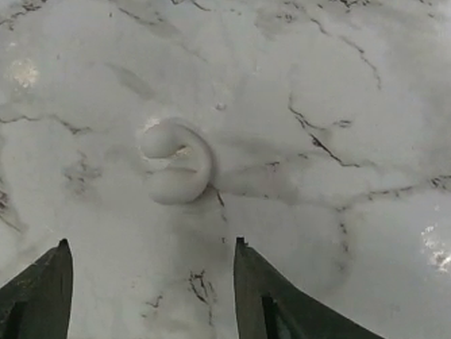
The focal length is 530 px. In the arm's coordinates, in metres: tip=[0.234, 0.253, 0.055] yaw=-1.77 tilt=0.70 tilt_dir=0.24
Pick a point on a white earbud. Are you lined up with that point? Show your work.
White earbud: pixel (174, 185)
Spot straight below the gripper: (199, 216)
Offset right in the image ~ -0.009 m
Offset up in the image ~ 0.011 m
Image right, in the arm's axes = (cos(yaw), sin(yaw)) = (cos(-1.77), sin(-1.77)) = (-0.198, -0.980)
Image up, in the arm's axes = (-sin(yaw), cos(yaw)) = (0.980, -0.198)
Move = offset right * image right + offset up * image up = -0.009 * (-0.198, -0.980) + 0.011 * (0.980, -0.198) = (0.013, 0.007) m
Target = tip + move = (0.234, 0.253) + (0.013, 0.007) = (0.247, 0.260) m
Distance to move = sqrt(0.013**2 + 0.007**2) = 0.015 m
Lined up (within 0.02 m)? 0.015 < 0.02, so yes
